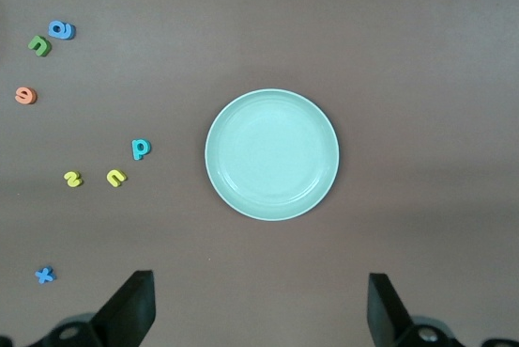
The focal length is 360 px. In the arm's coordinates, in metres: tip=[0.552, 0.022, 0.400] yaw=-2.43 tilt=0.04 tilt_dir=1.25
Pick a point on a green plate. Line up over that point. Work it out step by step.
Green plate: pixel (272, 155)
Spot straight below the gripper: (287, 152)
Error right in the picture ≈ -0.023 m
Error up in the picture ≈ -0.004 m
Picture right, in the arm's axes = (cos(yaw), sin(yaw)) = (cos(-2.43), sin(-2.43)) = (-0.757, -0.653)
Picture up, in the arm's axes = (-sin(yaw), cos(yaw)) = (0.653, -0.757)
Move = error right * picture right + error up * picture up = -0.023 * (-0.757, -0.653) + (-0.004) * (0.653, -0.757) = (0.015, 0.018) m
Goal = tip + move = (0.552, 0.022) + (0.015, 0.018) = (0.567, 0.040) m
Distance to move = sqrt(0.015^2 + 0.018^2) = 0.023 m
Lined up before the move (within 0.02 m)? 0.023 >= 0.02, so no
